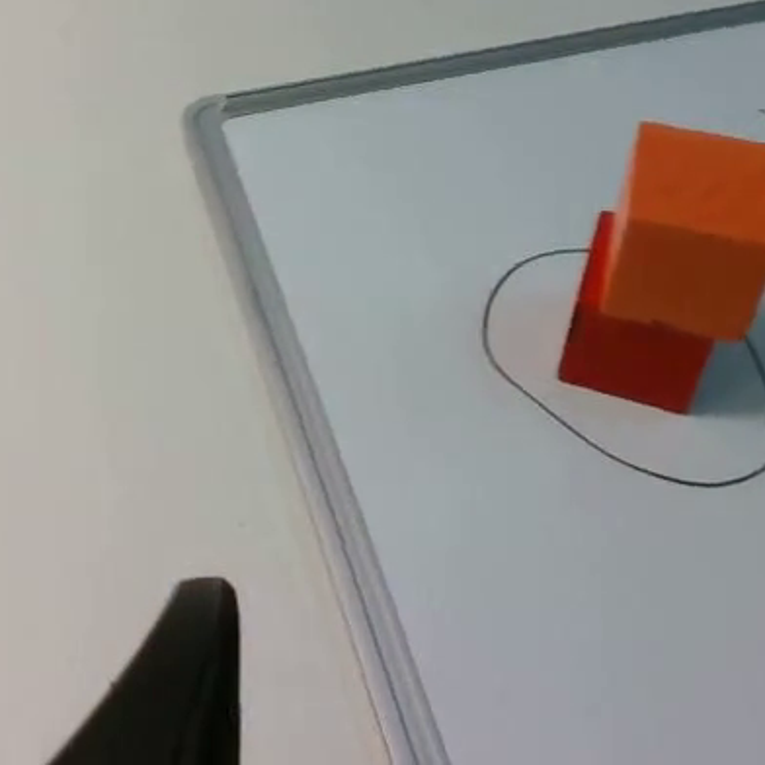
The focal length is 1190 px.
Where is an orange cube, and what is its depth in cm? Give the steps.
Location: (699, 223)
Edges: (680, 328), (716, 135)
Size in pixels = sqrt((716 - 680)^2 + (328 - 135)^2) = 196 px
Actual size: about 6.8 cm
Distance from the camera = focal length * actual size / size in pixels = 1190 * 6.8 / 196 = 41.3 cm
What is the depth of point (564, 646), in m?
0.40
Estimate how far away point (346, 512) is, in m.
0.44
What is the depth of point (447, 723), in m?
0.39
